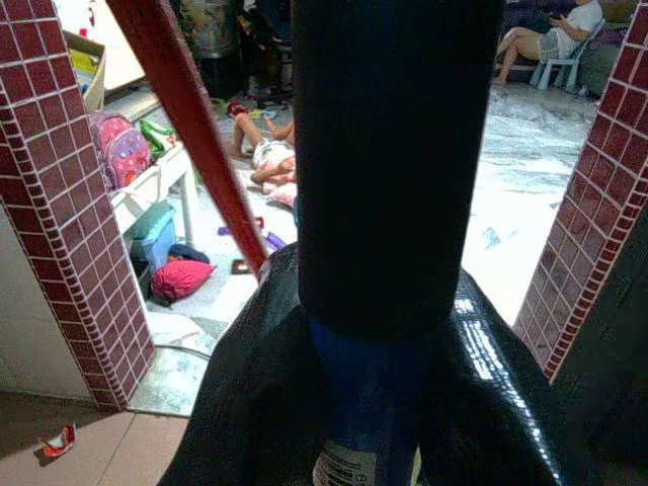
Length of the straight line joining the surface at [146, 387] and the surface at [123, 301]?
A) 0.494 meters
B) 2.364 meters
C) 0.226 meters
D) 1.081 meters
C
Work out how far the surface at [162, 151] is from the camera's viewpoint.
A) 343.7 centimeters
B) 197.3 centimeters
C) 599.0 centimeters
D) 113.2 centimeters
D
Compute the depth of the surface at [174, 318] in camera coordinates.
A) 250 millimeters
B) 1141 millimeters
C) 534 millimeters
B
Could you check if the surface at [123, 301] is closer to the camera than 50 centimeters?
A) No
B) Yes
A
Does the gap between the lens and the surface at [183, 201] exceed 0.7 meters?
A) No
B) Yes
B
